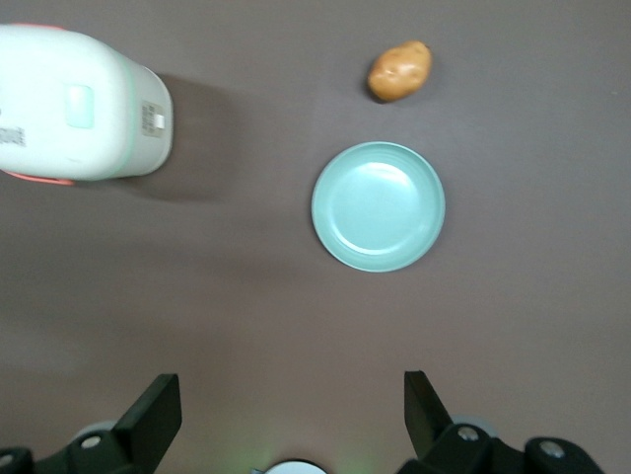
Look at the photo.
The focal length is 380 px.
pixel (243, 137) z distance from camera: 585 mm
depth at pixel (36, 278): 644 mm
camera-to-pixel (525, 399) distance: 650 mm
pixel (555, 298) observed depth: 613 mm
